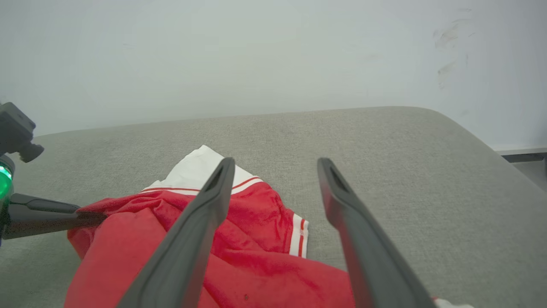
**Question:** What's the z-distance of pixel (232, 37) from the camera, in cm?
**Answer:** 51.9 cm

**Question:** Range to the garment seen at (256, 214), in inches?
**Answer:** 8.9 in

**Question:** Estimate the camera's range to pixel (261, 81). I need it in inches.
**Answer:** 23.0 in

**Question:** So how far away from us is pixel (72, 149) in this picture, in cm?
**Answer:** 40.9 cm

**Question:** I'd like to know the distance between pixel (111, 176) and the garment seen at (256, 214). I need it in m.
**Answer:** 0.254 m

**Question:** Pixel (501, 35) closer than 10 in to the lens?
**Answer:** No

